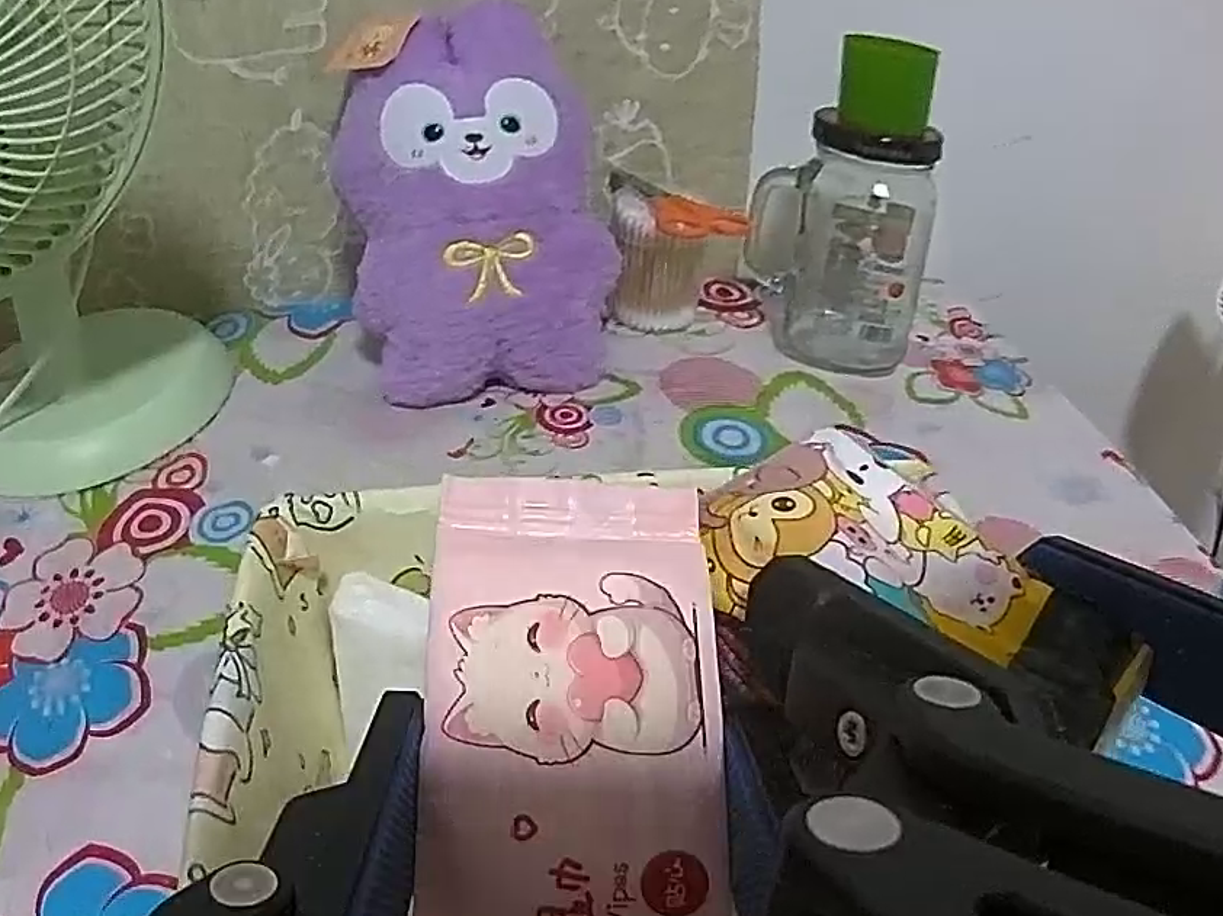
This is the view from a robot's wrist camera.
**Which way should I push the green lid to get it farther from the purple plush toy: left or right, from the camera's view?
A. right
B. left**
A. right

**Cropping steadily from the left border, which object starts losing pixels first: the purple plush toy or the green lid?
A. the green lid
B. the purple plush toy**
B. the purple plush toy

